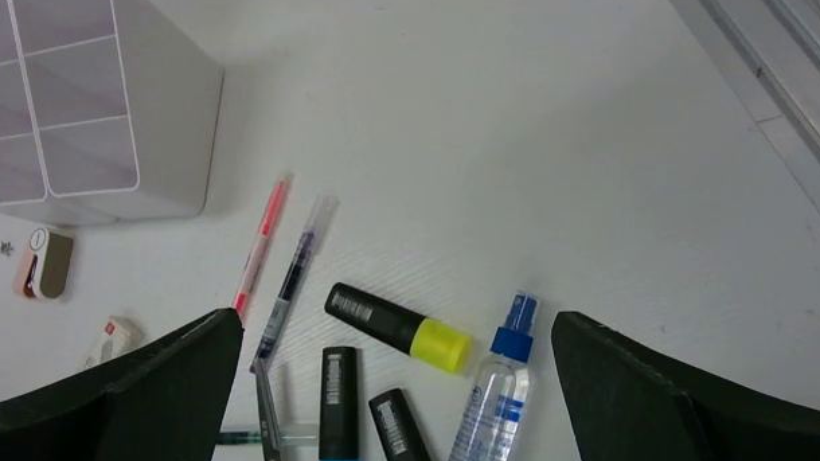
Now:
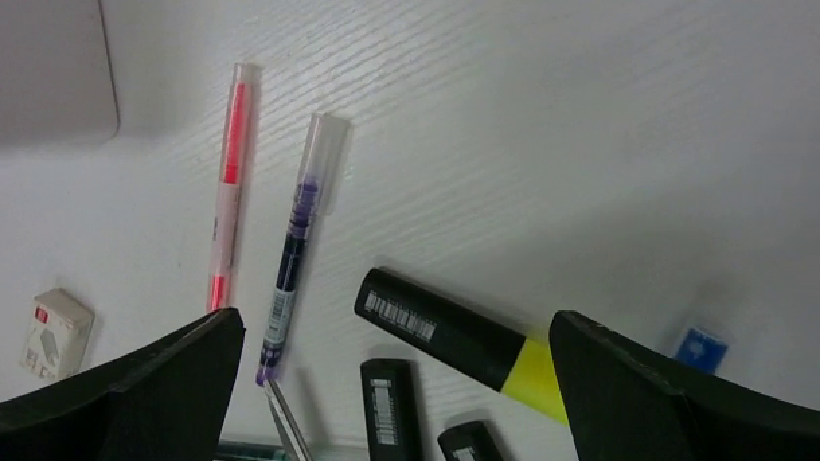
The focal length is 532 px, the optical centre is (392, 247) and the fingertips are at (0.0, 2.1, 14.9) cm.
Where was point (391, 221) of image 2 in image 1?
[356, 255]
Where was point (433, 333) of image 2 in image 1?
[370, 315]
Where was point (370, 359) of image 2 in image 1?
[330, 346]
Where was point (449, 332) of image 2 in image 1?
[380, 311]
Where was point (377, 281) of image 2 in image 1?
[341, 287]
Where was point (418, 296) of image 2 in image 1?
[366, 295]
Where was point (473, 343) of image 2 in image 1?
[393, 316]
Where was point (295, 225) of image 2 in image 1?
[296, 256]
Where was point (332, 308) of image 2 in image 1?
[311, 312]
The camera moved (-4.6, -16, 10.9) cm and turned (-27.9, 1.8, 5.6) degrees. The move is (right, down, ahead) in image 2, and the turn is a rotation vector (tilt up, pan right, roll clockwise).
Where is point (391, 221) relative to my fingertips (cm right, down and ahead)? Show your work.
Same point in image 1: (356, 255)
Lens distortion: small
With the camera's turn undone = (356, 255) rotated by (27.9, -1.8, -5.6) degrees = (321, -19)
Parallax in y = -19 - 221 = -240 px
Pixels from centre = -19 - 247 = -266 px
Depth = (focal length * move down - pixels from centre * move ahead) / parallax = (532 * (-16) - (-266) * 10.9) / (-240) = (-8512 - (-2899.4)) / (-240) = -5612.6 / (-240) = 23.4 cm
Right of the camera = (x - centre x) * depth / focal length = (391 - 392) * 23.4 / 532 = 0.0 cm
Down from the camera = (y - centre y) * depth / focal length = (221 - 247) * 23.4 / 532 = -1.1 cm
Offset = (right, down, depth) - fingertips = (0.0, -1.1, 23.4) - (0.0, 2.1, 14.9) = (0.0, -3.2, 8.5) cm
Would closing now pinch that exact spot? no
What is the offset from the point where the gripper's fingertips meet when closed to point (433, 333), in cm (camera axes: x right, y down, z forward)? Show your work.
Same point in image 1: (370, 315)
Lens distortion: small
With the camera's turn undone = (370, 315) rotated by (27.9, -1.8, -5.6) degrees = (345, 50)
Parallax in y = 50 - 333 = -283 px
Pixels from centre = 50 - 247 = -197 px
Depth = (focal length * move down - pixels from centre * move ahead) / parallax = (532 * (-16) - (-197) * 10.9) / (-283) = (-8512 - (-2147.3)) / (-283) = -6364.7 / (-283) = 22.5 cm
Right of the camera = (x - centre x) * depth / focal length = (433 - 392) * 22.5 / 532 = 1.7 cm
Down from the camera = (y - centre y) * depth / focal length = (333 - 247) * 22.5 / 532 = 3.6 cm
Offset = (right, down, depth) - fingertips = (1.7, 3.6, 22.5) - (0.0, 2.1, 14.9) = (1.7, 1.5, 7.6) cm
Would closing now pinch that exact spot? no
